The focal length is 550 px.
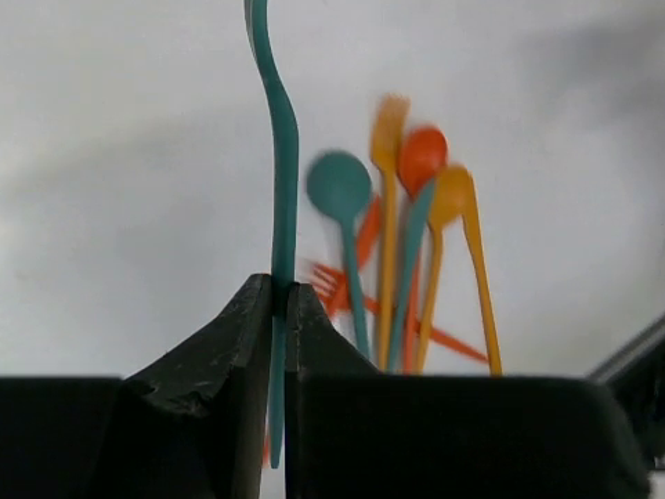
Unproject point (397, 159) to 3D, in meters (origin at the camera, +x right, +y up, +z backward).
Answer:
(0.044, 0.061, -0.369)

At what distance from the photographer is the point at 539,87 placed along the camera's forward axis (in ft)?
1.442

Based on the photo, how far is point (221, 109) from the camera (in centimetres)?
30.9

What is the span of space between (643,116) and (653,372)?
0.234 m

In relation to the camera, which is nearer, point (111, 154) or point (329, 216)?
point (111, 154)

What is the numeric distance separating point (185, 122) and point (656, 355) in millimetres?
466

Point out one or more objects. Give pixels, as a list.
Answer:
- pinched teal utensil (281,143)

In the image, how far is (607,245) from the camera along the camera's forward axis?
0.490 m

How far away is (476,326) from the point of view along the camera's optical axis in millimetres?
416

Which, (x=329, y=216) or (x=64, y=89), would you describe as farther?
(x=329, y=216)

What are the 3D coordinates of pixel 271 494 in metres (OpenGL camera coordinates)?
(-0.038, -0.151, -0.338)

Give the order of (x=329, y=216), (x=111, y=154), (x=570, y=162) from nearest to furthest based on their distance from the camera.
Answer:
(x=111, y=154) < (x=329, y=216) < (x=570, y=162)

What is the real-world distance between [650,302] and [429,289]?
26.9 centimetres

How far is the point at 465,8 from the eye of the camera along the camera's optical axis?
397 mm

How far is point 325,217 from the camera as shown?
34.7cm

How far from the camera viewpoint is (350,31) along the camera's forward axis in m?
0.349

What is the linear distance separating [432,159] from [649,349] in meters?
0.302

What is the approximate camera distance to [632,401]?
1.640 feet
